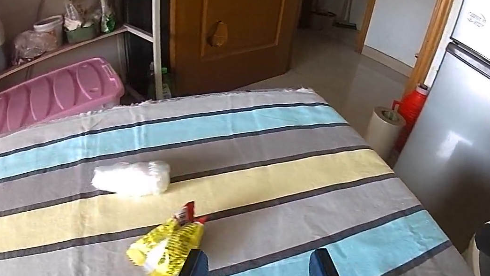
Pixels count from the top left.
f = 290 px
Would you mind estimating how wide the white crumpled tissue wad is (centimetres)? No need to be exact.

approx. 3 centimeters

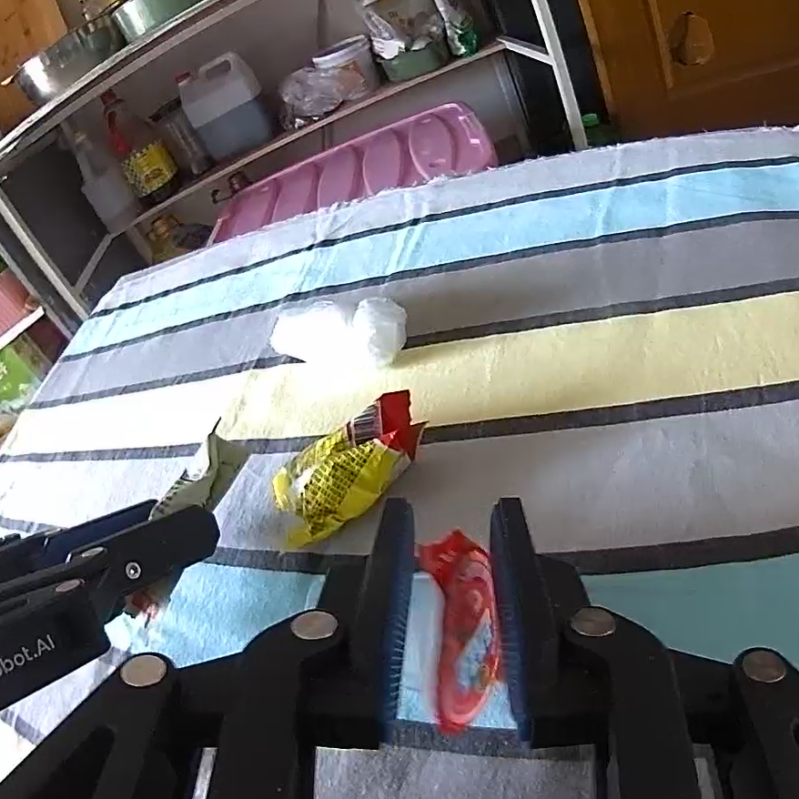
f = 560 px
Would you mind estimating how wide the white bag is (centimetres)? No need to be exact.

approx. 3 centimeters

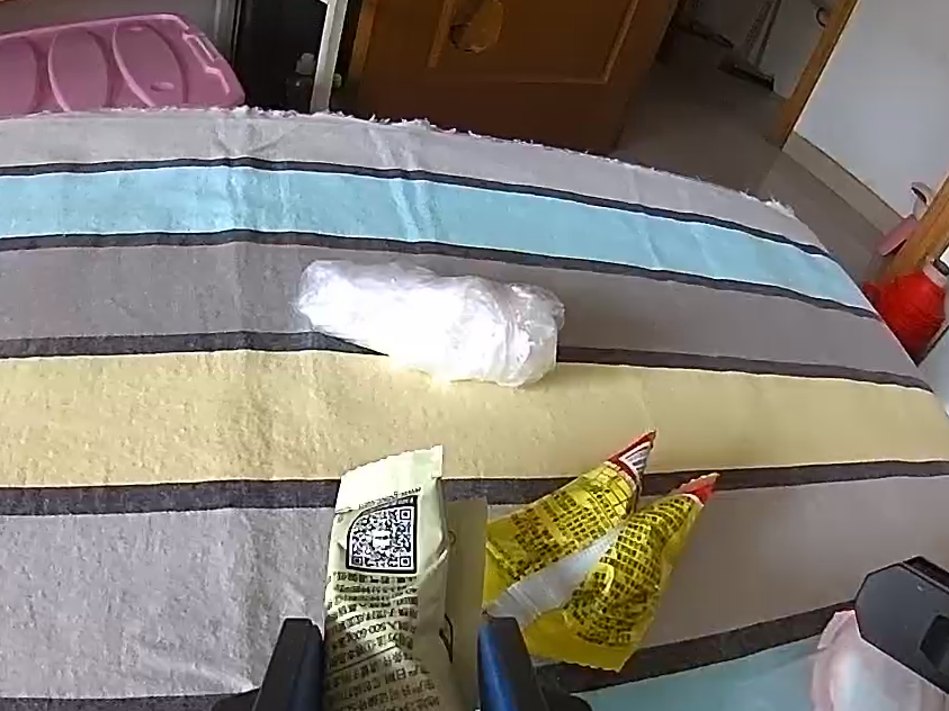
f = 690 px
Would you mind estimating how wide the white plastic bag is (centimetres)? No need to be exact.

approx. 3 centimeters

